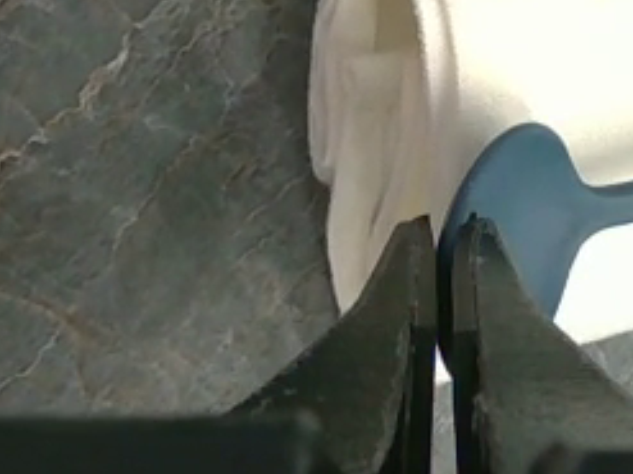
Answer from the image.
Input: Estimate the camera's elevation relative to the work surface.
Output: approximately 19.0 centimetres
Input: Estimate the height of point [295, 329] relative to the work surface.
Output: approximately 0.0 centimetres
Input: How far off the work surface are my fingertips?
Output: approximately 6.0 centimetres
